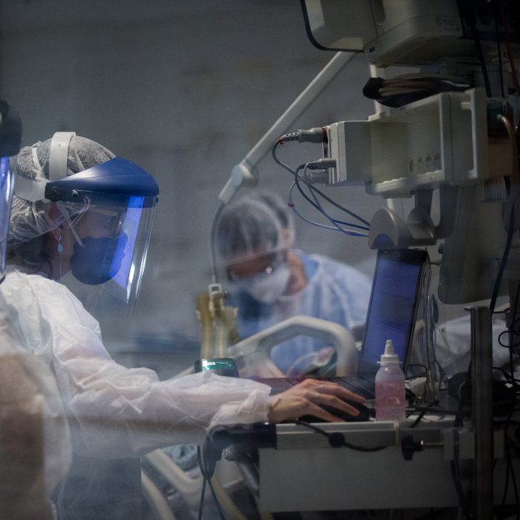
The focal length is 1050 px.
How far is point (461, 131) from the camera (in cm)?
170.8
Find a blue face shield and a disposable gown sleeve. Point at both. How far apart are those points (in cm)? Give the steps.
Blue face shield: at (100, 226), depth: about 195.4 cm
Disposable gown sleeve: at (120, 388), depth: about 175.0 cm
Difference across the image: about 27.8 cm
Depth difference = 195.4 - 175.0 = 20.4 cm
Distance = sqrt(difference across the image^2 + depth difference^2) = sqrt(27.8^2 + 20.4^2) = 34.5 cm
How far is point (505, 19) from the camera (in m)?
1.837
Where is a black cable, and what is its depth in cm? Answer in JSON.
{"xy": [339, 439], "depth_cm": 165.0}
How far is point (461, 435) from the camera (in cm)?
164.2
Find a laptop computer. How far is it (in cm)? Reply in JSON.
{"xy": [381, 320], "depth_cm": 196.2}
